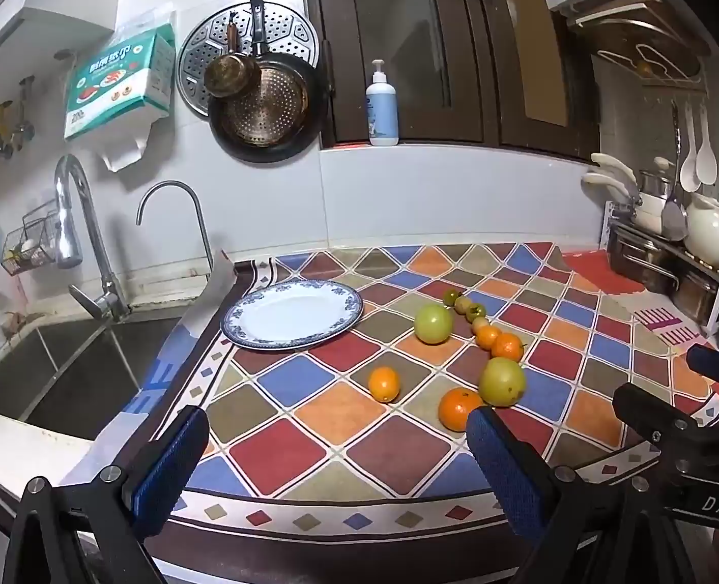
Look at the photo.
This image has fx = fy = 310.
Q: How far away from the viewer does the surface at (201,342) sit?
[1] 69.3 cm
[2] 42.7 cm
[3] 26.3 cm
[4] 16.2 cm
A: [2]
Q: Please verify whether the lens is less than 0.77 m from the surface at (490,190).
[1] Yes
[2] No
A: [1]
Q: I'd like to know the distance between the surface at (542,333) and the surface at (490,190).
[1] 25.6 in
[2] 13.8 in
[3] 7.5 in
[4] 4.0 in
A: [2]
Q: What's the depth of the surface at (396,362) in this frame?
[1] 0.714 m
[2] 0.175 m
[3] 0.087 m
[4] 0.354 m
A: [4]
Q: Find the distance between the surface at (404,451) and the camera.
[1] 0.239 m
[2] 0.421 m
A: [1]
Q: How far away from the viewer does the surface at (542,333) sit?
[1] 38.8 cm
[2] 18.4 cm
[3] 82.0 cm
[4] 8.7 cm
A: [1]
